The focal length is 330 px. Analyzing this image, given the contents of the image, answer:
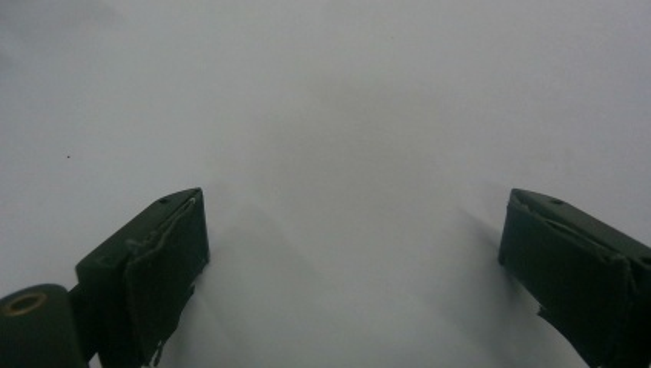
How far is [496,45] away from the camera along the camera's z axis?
5.69 inches

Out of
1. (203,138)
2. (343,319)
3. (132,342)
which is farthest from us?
(203,138)

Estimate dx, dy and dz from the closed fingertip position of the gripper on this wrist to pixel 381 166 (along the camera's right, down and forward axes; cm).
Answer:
(1.2, -1.3, 1.2)

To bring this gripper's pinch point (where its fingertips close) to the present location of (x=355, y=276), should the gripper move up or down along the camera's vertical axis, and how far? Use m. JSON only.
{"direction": "down", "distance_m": 0.023}

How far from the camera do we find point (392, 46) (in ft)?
0.47

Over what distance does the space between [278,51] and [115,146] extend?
0.248 ft

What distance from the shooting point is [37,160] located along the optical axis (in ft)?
0.40

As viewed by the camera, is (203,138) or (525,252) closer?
(525,252)

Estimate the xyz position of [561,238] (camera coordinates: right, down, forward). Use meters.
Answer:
(0.048, 0.011, 0.068)

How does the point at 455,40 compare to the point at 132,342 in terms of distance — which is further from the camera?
the point at 455,40

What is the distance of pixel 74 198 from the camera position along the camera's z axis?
0.12m

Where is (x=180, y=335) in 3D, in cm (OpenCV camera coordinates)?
(-4.2, 4.4, 9.7)

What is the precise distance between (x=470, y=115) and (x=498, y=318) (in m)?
0.07

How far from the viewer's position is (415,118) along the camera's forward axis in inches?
5.11

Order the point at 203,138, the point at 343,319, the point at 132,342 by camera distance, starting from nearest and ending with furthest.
the point at 132,342 < the point at 343,319 < the point at 203,138

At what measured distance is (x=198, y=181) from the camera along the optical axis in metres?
0.12

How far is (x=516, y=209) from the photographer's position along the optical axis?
82 millimetres

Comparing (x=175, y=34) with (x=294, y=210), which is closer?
(x=294, y=210)

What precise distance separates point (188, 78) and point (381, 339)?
12.4 cm

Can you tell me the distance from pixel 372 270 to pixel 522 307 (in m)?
0.05

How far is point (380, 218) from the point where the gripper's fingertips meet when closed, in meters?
0.01

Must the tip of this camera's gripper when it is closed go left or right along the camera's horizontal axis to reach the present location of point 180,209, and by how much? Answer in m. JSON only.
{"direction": "left", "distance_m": 0.042}

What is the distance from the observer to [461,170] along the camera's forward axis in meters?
0.12

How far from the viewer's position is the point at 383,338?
0.325 feet

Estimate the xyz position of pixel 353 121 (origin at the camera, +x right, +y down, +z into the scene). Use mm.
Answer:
(11, -24, 130)

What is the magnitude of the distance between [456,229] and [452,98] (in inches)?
2.06

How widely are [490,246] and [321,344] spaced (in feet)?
0.21
